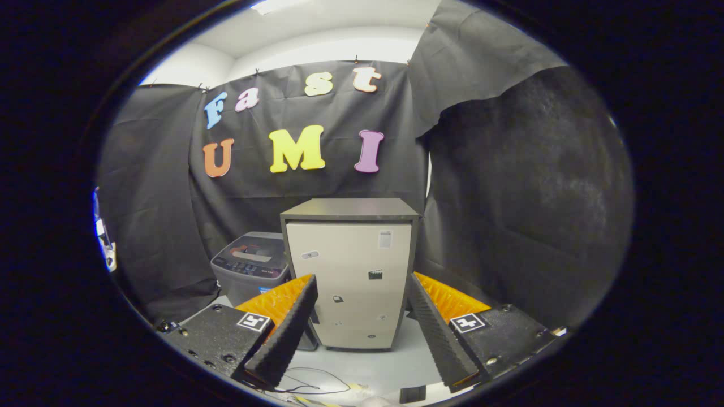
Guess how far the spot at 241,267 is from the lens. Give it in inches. Maybe 20.8 inches.
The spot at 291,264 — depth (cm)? Looks like 49.3 centimetres.
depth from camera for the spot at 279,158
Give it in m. Maybe 1.000 metres.
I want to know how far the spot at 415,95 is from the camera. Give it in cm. Depth: 89.3 centimetres.
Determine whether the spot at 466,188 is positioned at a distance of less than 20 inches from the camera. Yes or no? No
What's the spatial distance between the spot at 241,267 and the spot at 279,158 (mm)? 766 millimetres
